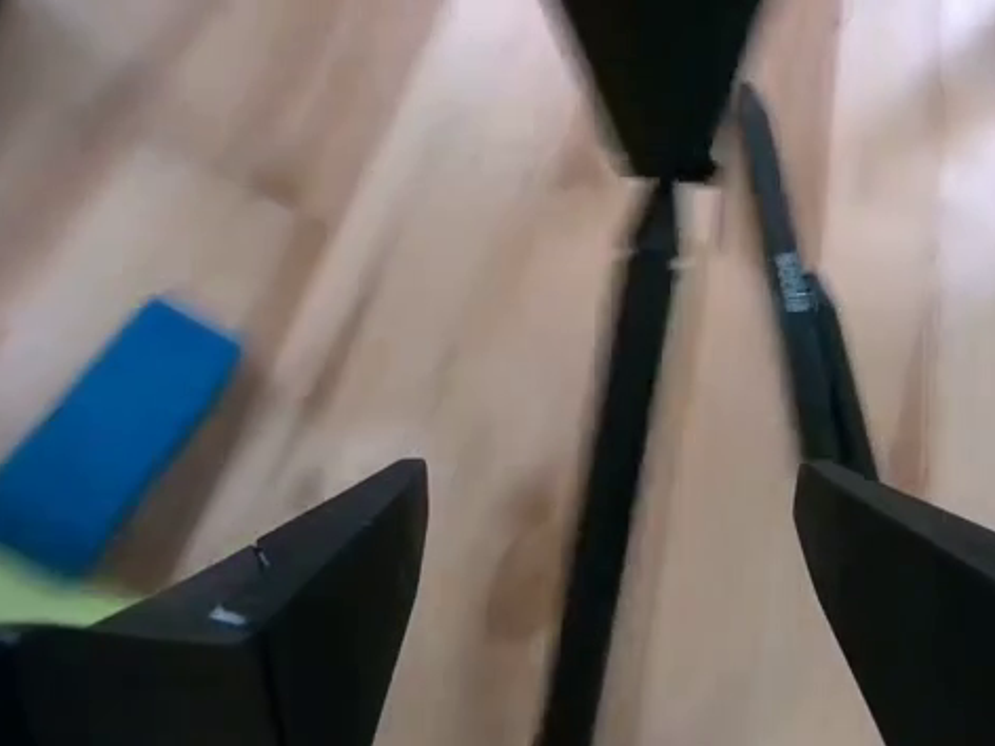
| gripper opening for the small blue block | 2 cm |
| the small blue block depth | 12 cm |
